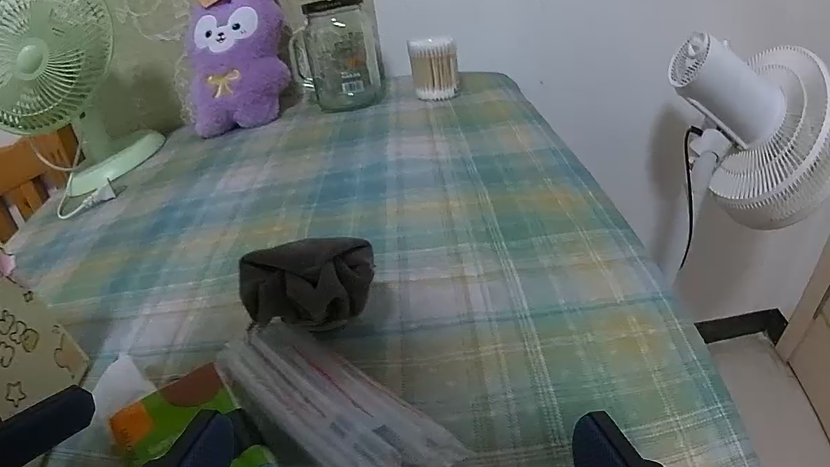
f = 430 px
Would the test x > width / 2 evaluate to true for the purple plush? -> no
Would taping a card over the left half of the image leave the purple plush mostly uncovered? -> no
